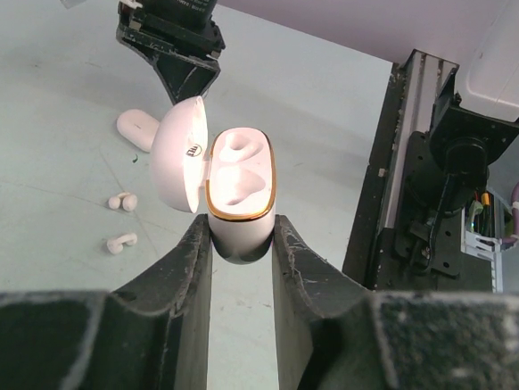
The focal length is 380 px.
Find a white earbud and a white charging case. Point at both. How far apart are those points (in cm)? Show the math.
White earbud: pixel (127, 238), depth ≈ 35.4 cm
White charging case: pixel (229, 167), depth ≈ 12.9 cm
Difference in the image plane ≈ 12.3 cm
Depth difference = 35.4 - 12.9 = 22.5 cm
Straight-line distance = sqrt(difference in the image plane^2 + depth difference^2) = sqrt(12.3^2 + 22.5^2) = 25.6 cm
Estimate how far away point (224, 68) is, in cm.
55.4
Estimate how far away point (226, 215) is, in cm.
11.4
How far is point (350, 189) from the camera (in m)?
0.45
